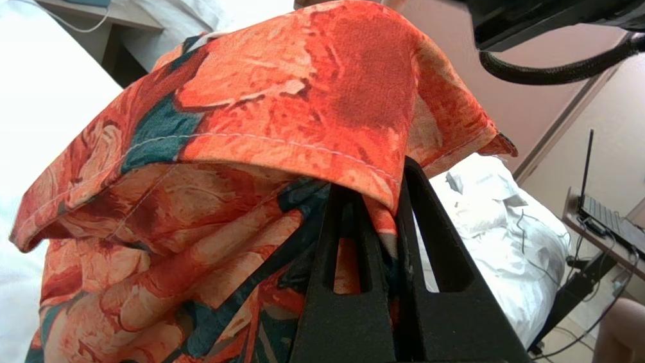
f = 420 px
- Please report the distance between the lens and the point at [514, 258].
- 108.6 cm
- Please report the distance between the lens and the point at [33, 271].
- 45.1 cm
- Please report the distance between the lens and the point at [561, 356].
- 201.0 cm
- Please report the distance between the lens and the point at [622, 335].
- 132.8 cm
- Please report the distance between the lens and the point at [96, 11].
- 140.7 cm
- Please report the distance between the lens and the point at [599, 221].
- 111.5 cm
